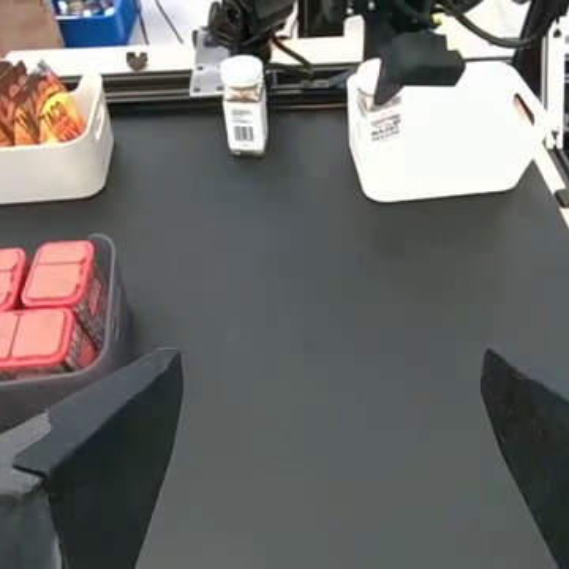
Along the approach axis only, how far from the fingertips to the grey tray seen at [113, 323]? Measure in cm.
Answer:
27 cm
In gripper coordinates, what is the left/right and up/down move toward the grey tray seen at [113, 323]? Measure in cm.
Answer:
left: 14 cm; down: 10 cm
